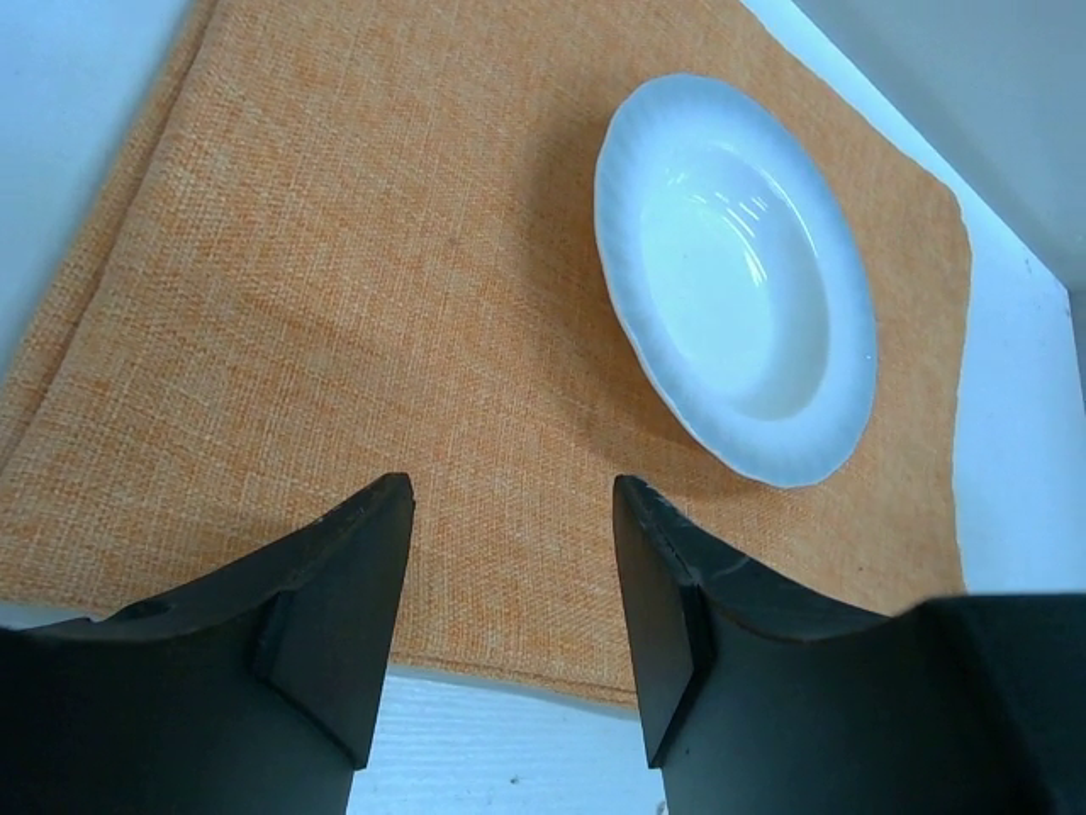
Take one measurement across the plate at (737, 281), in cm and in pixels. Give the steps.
Physical size: about 18.0 cm
Edges: (641, 87), (833, 471)
Size in pixels = sqrt((833 - 641)^2 + (471 - 87)^2) = 429 px
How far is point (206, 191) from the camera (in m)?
0.179
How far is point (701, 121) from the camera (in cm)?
29.0
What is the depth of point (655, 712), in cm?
10.2
